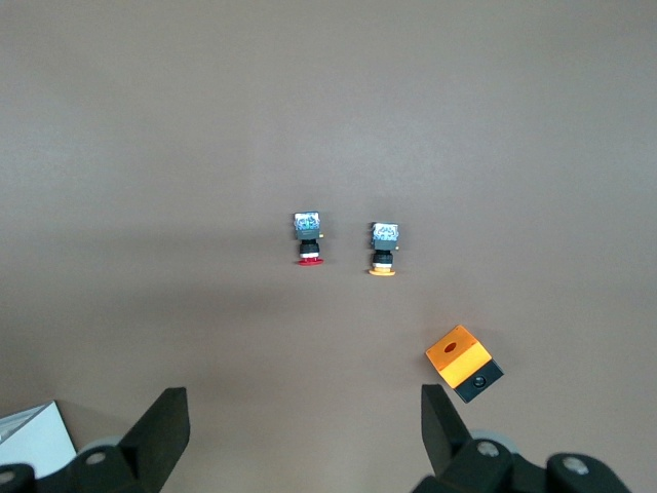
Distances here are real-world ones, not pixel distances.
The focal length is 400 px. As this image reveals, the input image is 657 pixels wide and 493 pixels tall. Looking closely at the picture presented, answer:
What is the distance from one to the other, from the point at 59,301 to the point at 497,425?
72.1 centimetres

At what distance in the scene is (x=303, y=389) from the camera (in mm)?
631

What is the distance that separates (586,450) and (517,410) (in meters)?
0.144

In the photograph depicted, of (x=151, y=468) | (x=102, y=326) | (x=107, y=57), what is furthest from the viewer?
(x=102, y=326)

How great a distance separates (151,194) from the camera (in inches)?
22.79

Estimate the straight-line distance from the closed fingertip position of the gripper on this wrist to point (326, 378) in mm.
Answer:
488

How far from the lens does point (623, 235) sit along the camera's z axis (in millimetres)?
608

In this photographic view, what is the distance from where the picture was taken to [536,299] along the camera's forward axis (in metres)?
0.619

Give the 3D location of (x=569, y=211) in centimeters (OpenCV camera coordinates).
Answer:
(36.2, -5.6, 60.0)

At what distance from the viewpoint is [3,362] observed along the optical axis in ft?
1.989

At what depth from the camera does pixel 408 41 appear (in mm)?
557

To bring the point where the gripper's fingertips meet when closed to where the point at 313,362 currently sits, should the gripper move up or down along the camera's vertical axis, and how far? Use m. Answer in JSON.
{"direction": "down", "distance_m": 0.119}

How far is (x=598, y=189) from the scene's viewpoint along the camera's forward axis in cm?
59.6

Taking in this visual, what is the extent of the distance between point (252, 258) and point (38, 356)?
367 mm

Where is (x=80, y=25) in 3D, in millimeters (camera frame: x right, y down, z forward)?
(-345, -307, 542)

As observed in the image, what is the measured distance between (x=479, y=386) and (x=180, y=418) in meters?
0.513

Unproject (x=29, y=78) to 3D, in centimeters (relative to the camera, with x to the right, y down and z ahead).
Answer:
(-42.2, -23.7, 55.1)

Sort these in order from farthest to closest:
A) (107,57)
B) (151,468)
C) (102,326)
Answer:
(102,326), (107,57), (151,468)

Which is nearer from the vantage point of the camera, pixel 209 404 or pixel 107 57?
pixel 107 57

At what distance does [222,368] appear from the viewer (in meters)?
0.621

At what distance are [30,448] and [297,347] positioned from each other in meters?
0.390

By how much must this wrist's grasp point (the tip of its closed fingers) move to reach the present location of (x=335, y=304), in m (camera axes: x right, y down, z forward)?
(0.017, 0.027, 0.447)

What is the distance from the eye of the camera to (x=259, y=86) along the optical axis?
0.560m

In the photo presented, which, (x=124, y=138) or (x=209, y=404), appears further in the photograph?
(x=209, y=404)

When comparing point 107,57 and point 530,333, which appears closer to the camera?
point 107,57

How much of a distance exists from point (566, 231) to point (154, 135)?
63.0 centimetres

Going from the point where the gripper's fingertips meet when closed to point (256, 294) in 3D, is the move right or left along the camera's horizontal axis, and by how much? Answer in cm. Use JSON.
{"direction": "left", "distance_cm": 10.3}
